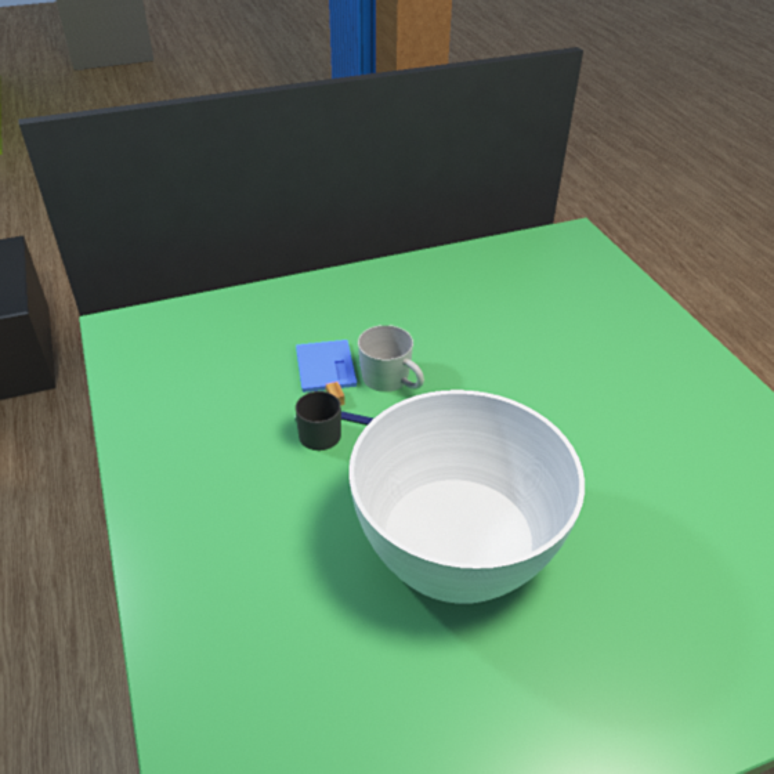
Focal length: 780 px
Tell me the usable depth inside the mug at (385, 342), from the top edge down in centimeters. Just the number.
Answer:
6.2
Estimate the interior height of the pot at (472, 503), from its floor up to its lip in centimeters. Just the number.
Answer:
12.1
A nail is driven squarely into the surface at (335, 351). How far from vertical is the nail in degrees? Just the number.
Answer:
0
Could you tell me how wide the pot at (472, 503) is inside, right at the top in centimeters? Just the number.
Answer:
24.9
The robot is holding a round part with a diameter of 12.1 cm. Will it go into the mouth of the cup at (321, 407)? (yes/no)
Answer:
No.
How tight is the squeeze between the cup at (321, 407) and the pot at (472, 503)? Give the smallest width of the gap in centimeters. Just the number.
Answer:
9.6
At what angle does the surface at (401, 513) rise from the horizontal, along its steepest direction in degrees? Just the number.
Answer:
1
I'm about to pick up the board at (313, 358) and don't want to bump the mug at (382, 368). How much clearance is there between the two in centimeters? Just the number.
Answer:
1.0
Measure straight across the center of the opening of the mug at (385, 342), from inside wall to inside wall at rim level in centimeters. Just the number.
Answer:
7.6
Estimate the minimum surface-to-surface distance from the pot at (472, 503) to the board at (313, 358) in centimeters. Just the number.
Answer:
19.0
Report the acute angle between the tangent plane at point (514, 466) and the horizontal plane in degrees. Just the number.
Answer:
68
